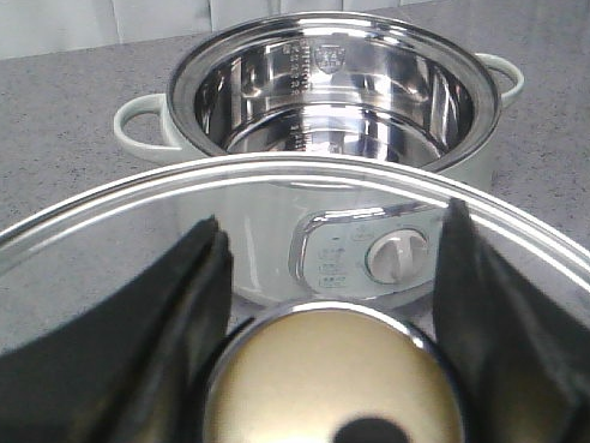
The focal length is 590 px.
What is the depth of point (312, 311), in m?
0.10
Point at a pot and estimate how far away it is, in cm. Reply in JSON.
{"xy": [349, 83], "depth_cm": 52.9}
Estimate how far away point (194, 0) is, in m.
0.75
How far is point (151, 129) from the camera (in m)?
0.59
